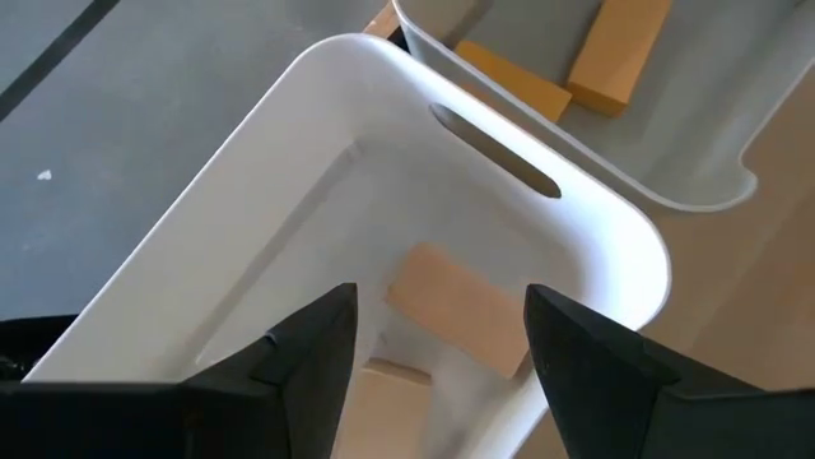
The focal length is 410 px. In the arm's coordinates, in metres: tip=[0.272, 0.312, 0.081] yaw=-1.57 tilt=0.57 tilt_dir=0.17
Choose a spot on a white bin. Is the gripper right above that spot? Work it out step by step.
White bin: pixel (340, 179)
Going straight down, the gripper lands at: (453, 311)
Error right in the image ≈ -0.056 m
Error up in the image ≈ 0.068 m
Image right, in the arm's axes = (cos(yaw), sin(yaw)) = (cos(-1.57), sin(-1.57)) = (0.001, -1.000)
Image up, in the arm's axes = (-sin(yaw), cos(yaw)) = (1.000, 0.001)
Move = error right × image right + error up × image up = -0.056 × (0.001, -1.000) + 0.068 × (1.000, 0.001) = (0.068, 0.056) m
Target = tip + move = (0.272, 0.312) + (0.068, 0.056) = (0.340, 0.368) m
Distance to move = √(0.068² + 0.056²) = 0.088 m
Lined up (within 0.02 m)? 0.088 ≥ 0.02, so no
